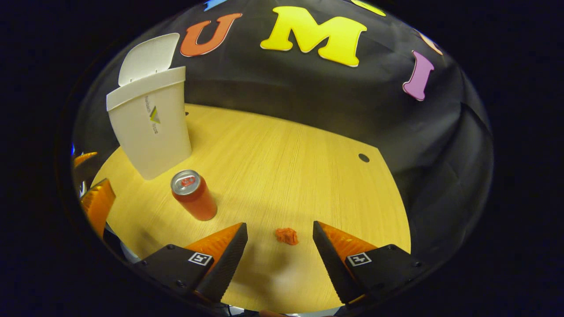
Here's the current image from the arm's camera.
pixel column 243, row 146 depth value: 43.4 cm.
closer one (pixel column 265, row 245, pixel column 199, row 123): Pixel column 265, row 245.
3D dist pixel column 243, row 66 to pixel column 207, row 217: 62.2 cm.
true distance pixel column 243, row 146 to pixel column 199, row 123: 27.2 cm.
